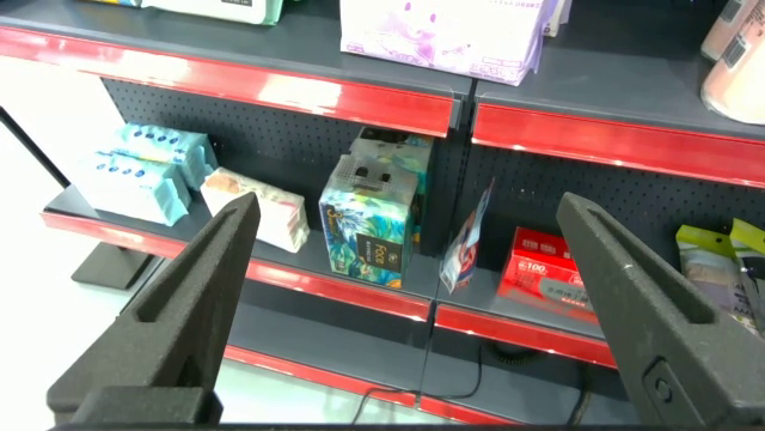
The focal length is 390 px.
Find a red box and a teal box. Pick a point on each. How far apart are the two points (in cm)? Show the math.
Red box: at (540, 274), depth ≈ 60.6 cm
Teal box: at (365, 202), depth ≈ 56.2 cm
Difference in the image plane ≈ 29.3 cm
Depth difference = 60.6 - 56.2 = 4.4 cm
Distance = √(difference in the image plane² + depth difference²) = √(29.3² + 4.4²) = 29.6 cm
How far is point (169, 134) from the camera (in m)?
0.830
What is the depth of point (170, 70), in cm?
44.9
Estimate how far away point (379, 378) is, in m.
0.981
